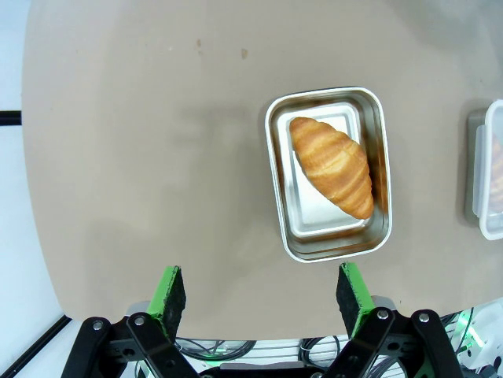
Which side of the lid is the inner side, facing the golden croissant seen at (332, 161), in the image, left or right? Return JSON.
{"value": "left"}

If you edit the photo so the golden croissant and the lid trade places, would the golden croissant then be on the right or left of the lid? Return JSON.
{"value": "right"}

